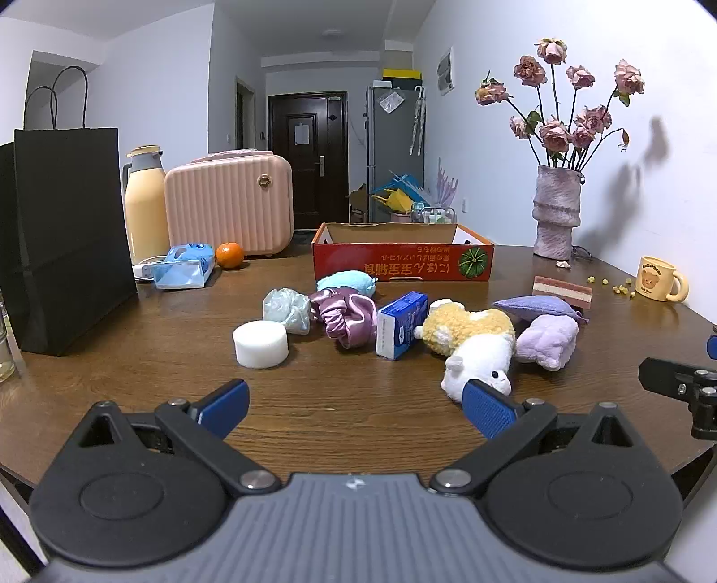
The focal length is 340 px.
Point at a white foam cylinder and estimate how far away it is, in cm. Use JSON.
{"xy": [260, 343], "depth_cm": 33.7}
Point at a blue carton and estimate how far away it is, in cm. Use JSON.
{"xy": [399, 318], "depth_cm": 34.4}
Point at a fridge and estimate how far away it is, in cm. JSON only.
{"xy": [389, 132], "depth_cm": 297.3}
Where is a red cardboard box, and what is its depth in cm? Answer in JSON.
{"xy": [389, 251], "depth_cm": 57.2}
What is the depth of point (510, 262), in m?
0.730
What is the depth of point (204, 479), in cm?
5.5
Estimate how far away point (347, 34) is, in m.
3.197
